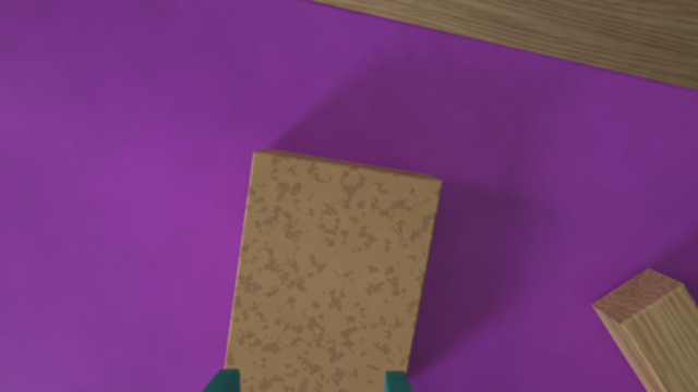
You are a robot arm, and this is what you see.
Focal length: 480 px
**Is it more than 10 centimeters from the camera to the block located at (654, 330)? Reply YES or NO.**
YES.

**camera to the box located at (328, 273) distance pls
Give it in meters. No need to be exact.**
The camera is 0.20 meters from the box located at (328, 273).

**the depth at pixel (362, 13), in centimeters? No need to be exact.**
Maybe 22 centimeters.

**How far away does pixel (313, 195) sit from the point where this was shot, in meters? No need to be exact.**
Estimated at 0.19 meters.

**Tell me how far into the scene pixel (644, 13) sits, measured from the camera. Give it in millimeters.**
Somewhere near 810 millimeters.

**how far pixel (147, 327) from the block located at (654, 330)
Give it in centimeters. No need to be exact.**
That's roughly 23 centimeters.

